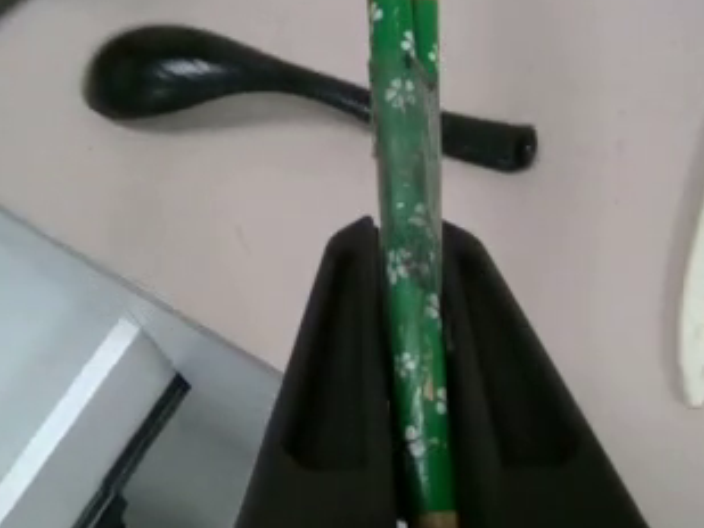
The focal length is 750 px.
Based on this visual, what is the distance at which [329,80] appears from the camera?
0.26 metres

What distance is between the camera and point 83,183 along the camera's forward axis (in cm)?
26.4

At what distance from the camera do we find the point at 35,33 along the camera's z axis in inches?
11.38

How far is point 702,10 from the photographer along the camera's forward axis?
304 mm

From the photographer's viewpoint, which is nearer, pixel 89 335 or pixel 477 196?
pixel 477 196

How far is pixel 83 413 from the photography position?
507 mm

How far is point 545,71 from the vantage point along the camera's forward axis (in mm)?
289

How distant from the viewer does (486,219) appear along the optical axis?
262 millimetres

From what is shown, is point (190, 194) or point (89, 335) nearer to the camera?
point (190, 194)

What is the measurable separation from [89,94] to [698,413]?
23.5cm

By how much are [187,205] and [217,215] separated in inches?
0.44

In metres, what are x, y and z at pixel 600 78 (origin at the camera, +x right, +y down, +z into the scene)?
(0.096, -0.072, 0.288)

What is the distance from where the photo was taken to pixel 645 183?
270 millimetres

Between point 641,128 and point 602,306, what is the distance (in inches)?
2.95

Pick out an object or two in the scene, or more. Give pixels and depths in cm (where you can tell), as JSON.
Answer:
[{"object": "spoon", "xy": [288, 87], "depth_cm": 25.6}, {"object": "chopsticks", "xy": [402, 60]}]

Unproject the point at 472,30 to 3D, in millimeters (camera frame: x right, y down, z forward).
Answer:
(47, -92, 295)

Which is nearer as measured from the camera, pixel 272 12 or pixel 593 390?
pixel 593 390

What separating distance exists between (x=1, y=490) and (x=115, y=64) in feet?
1.14
